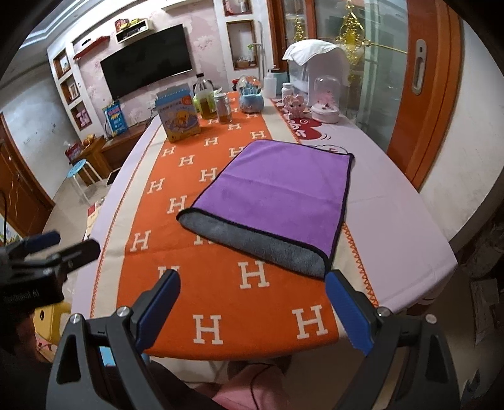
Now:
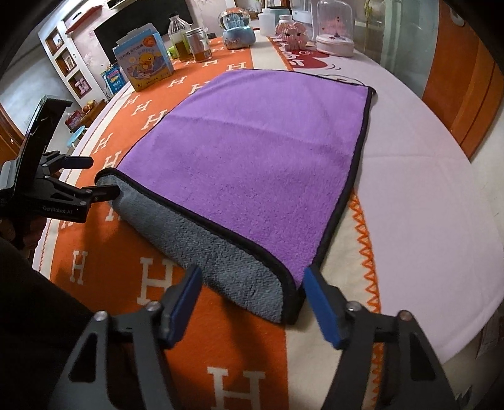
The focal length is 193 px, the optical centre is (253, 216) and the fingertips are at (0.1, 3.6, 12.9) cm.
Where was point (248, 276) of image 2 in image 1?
[308, 258]
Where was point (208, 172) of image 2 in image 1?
[272, 215]
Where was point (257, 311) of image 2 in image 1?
[313, 273]
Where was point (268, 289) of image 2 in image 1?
[317, 262]
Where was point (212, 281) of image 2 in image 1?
[291, 264]
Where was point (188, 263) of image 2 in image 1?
[279, 258]
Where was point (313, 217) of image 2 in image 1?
[328, 233]
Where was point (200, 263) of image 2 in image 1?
[285, 256]
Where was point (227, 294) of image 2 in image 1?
[299, 268]
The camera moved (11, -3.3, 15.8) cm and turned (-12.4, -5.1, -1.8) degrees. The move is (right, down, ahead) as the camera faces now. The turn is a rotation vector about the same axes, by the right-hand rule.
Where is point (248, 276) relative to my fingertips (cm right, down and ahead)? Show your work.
Same point in image 1: (308, 258)
Lens distortion: small
Corrected for the turn = (308, 258) rotated by (12.4, 5.1, 1.8) degrees = (325, 218)
Shift in x = 325 − 248 = 77 px
Pixels from centre = 325 − 253 = 72 px
Depth = (focal length × move right − pixels from centre × move ahead) ÷ shift = (193 × 11 − 72 × 15.8) ÷ 77 = (2123 − 1137.6) ÷ 77 = 985.4 ÷ 77 = 12.8 cm
Right of the camera ≈ -0.3 cm
Down from the camera ≈ 4.1 cm
Offset = (right, down, depth) − fingertips = (-0.3, 4.1, 12.8) − (0.1, 3.6, 12.9) = (-0.4, 0.5, -0.1) cm
Is that point where the fingertips would close? yes
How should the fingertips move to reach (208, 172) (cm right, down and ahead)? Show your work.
Same point in image 1: (272, 215)
Lens distortion: small
Corrected for the turn = (272, 215) rotated by (12.4, 5.1, 1.8) degrees = (291, 173)
Shift in x = 291 − 208 = 83 px
Pixels from centre = 291 − 253 = 38 px
Depth = (focal length × move right − pixels from centre × move ahead) ÷ shift = (193 × 11 − 38 × 15.8) ÷ 83 = (2123 − 600.4) ÷ 83 = 1522.6 ÷ 83 = 18.3 cm
Right of the camera ≈ -4.4 cm
Down from the camera ≈ -4.3 cm
Offset = (right, down, depth) − fingertips = (-4.4, -4.3, 18.3) − (0.1, 3.6, 12.9) = (-4.5, -7.9, 5.4) cm
Is that point where the fingertips would close? no
